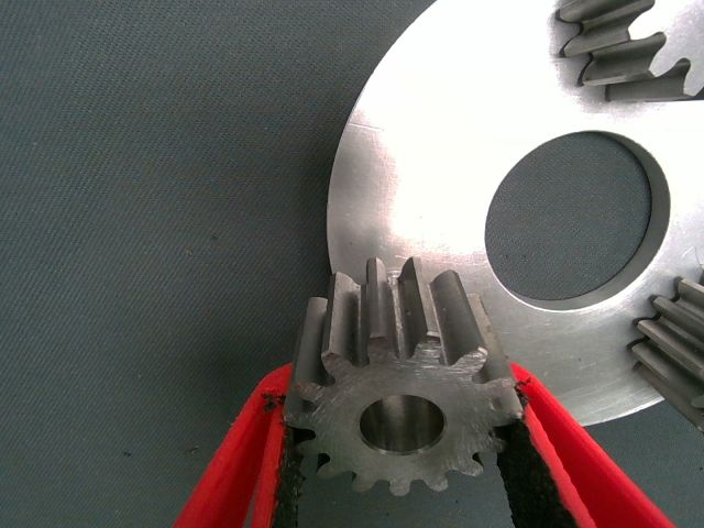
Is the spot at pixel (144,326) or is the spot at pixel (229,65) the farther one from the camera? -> The spot at pixel (144,326)
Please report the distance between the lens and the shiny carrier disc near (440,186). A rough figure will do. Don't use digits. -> Eleven centimetres
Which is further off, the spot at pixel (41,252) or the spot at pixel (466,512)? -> The spot at pixel (466,512)
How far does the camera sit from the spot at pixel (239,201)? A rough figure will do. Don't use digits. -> Twelve centimetres
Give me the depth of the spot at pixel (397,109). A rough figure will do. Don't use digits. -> Ten centimetres
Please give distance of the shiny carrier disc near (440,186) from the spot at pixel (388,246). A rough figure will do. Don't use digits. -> Two centimetres
